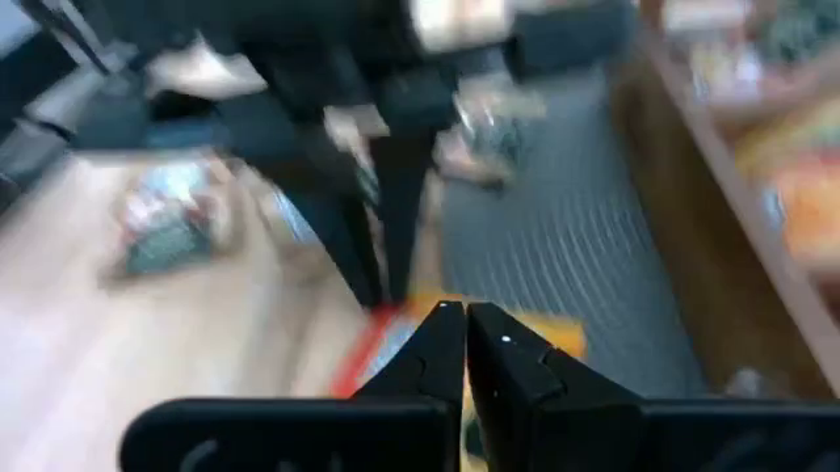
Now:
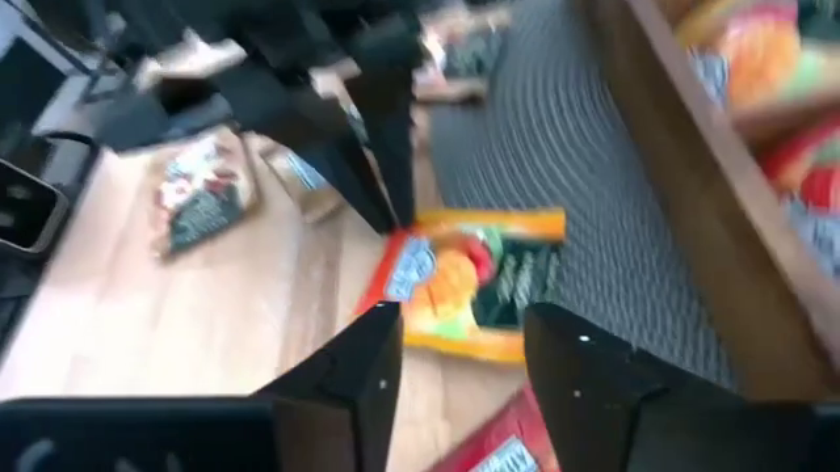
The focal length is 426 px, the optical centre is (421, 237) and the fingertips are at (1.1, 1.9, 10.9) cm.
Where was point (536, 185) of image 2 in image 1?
[550, 287]
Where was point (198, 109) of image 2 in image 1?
[190, 125]
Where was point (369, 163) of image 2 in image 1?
[369, 223]
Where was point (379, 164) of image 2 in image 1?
[382, 229]
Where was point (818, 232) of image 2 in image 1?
out of view
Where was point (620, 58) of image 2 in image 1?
[662, 175]
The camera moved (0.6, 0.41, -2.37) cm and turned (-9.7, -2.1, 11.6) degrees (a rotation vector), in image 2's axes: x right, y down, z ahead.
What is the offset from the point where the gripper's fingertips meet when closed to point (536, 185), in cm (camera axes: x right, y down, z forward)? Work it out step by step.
Same point in image 1: (550, 287)
Lens distortion: small
With the camera's turn undone = (550, 287) rotated by (9.7, 2.1, -11.6) degrees = (567, 186)
Disparity in x = 567 - 536 = 31 px
Pixels from centre = 567 - 421 = 146 px
Depth = (focal length * move right - pixels from centre * move ahead) / disparity = (426 * 0.6 - 146 * (-2.37)) / 31 = (255.6 - (-346.02)) / 31 = 601.62 / 31 = 19.4 cm
Right of the camera = (x - centre x) * depth / focal length = (536 - 421) * 19.4 / 426 = 5.2 cm
Down from the camera = (y - centre y) * depth / focal length = (185 - 237) * 19.4 / 426 = -2.4 cm
Offset = (right, down, depth) - fingertips = (5.2, -2.4, 19.4) - (1.1, 1.9, 10.9) = (4.1, -4.3, 8.5) cm
Would closing now pinch that exact spot? no
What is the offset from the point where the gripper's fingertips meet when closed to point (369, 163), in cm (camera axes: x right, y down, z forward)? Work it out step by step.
Same point in image 1: (369, 223)
Lens distortion: small
With the camera's turn undone = (369, 223) rotated by (9.7, 2.1, -11.6) degrees = (375, 160)
Disparity in x = 375 - 369 = 6 px, too small to triangulate
Depth by eye ~ 19.9 cm
Right of the camera = (x - centre x) * depth / focal length = (369 - 421) * 19.9 / 426 = -2.4 cm
Down from the camera = (y - centre y) * depth / focal length = (163 - 237) * 19.9 / 426 = -3.5 cm
Offset = (right, down, depth) - fingertips = (-2.4, -3.5, 19.9) - (1.1, 1.9, 10.9) = (-3.5, -5.4, 9.0) cm
Would closing now pinch that exact spot? no
